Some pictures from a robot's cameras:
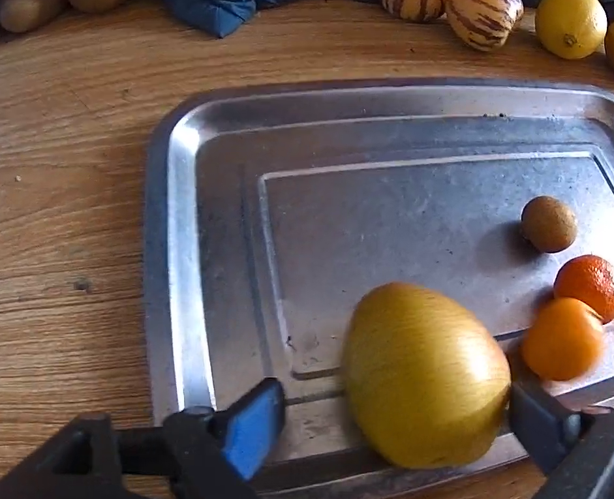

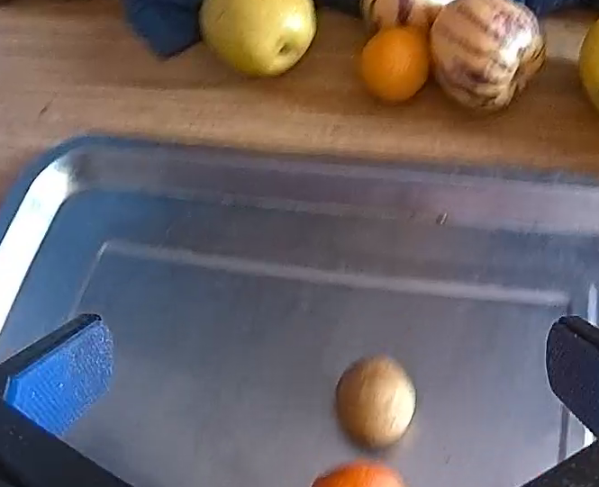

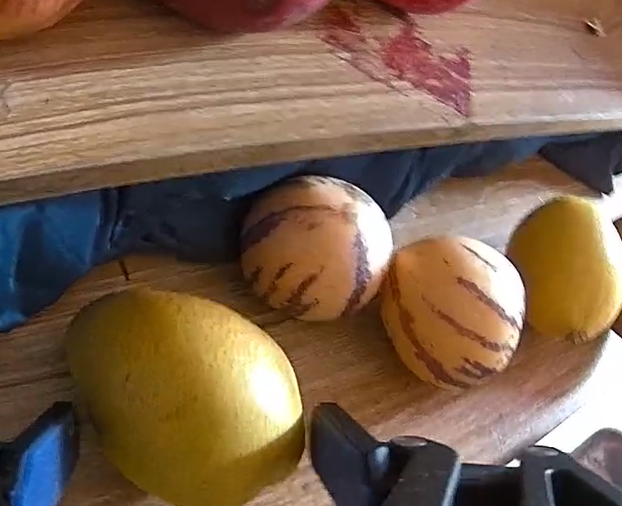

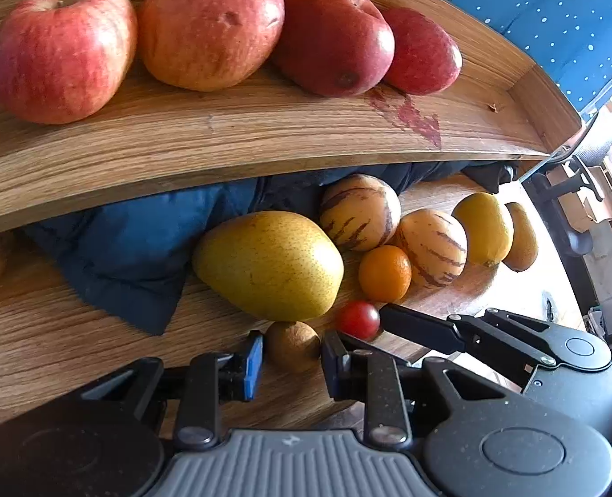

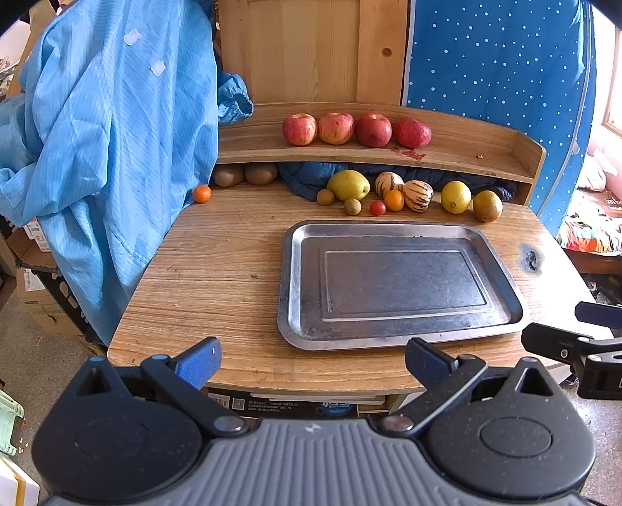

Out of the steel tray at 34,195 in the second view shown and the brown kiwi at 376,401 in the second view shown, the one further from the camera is the steel tray.
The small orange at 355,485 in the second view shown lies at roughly 19 cm from the camera.
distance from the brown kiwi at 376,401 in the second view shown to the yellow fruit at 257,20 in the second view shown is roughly 18 cm
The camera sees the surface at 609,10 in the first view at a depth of 33 cm.
